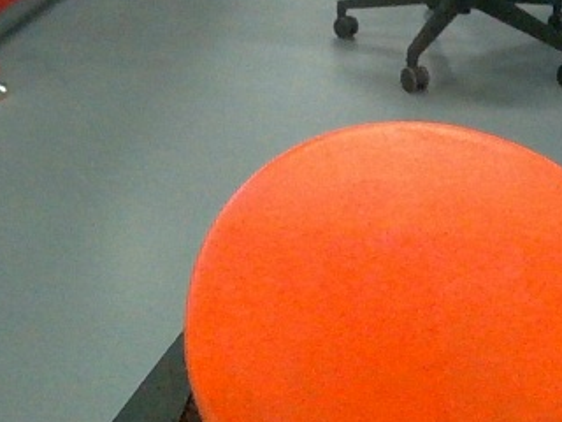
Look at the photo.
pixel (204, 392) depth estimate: 6.4 centimetres
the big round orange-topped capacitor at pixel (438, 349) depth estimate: 6.2 centimetres
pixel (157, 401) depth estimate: 7.5 centimetres
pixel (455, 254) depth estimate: 6.5 centimetres
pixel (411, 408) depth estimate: 6.0 centimetres
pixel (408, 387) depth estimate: 6.1 centimetres
